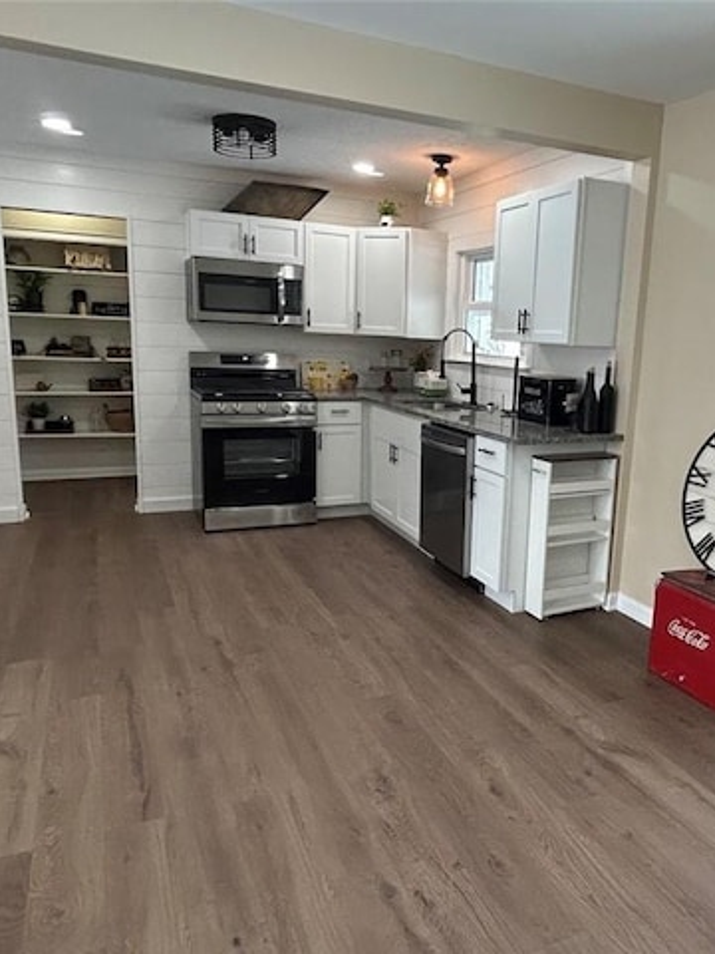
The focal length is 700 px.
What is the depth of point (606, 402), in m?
3.60
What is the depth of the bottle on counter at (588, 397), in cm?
362.5
